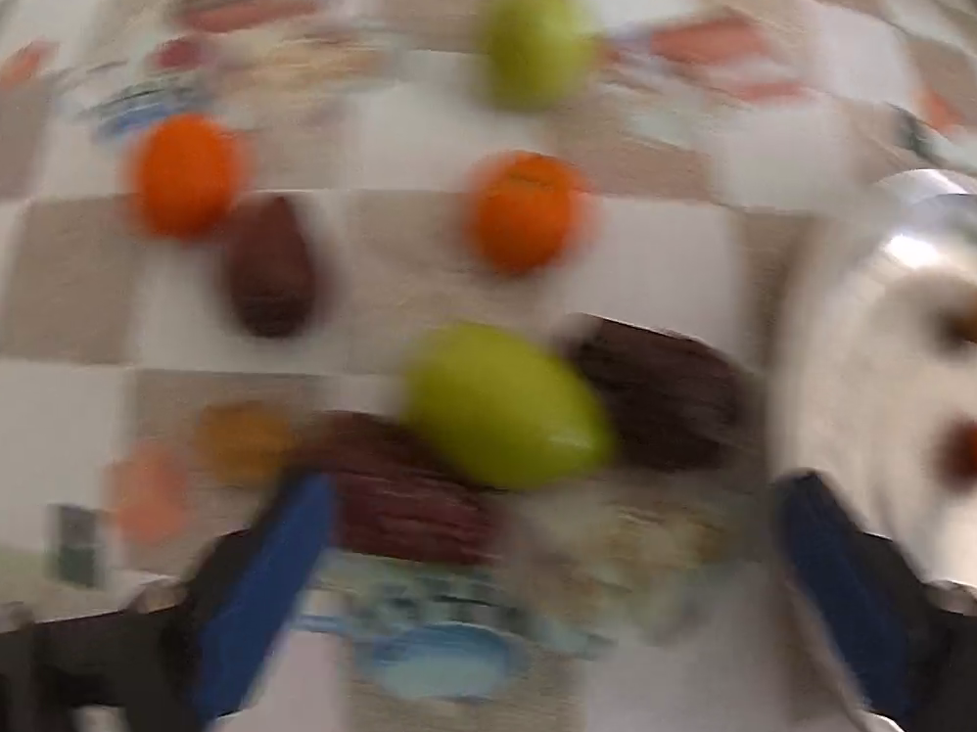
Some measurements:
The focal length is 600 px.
(1) What's the span of the green fruit at pixel [510, 415] along its longest direction?
Solution: ~53 mm
(2) distance from camera to the dark wrinkled fruit at pixel [674, 397]?
Solution: ~150 mm
(3) Kindly provide the distance between the orange at pixel [527, 203] and the green fruit at pixel [510, 415].
Solution: ~59 mm
